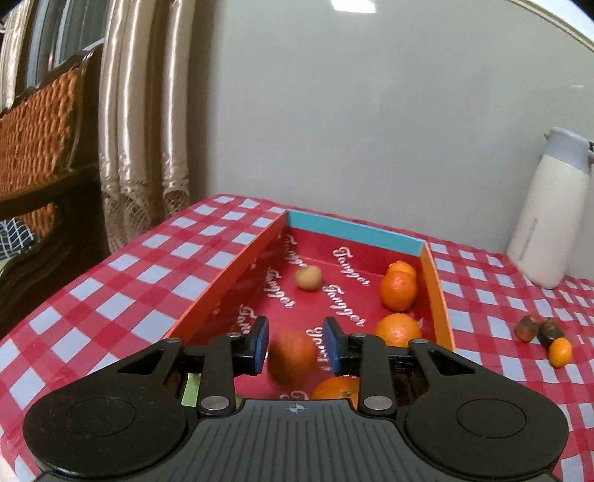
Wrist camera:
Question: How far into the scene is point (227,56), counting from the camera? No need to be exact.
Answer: Roughly 0.45 meters.

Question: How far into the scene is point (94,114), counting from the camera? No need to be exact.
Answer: Roughly 0.46 meters.

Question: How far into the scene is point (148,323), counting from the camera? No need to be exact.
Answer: Roughly 0.22 meters.

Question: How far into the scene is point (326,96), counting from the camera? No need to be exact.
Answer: Roughly 0.44 meters.

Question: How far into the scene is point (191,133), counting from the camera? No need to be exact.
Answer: Roughly 0.55 meters.

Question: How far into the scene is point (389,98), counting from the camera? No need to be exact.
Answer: Roughly 0.41 meters.

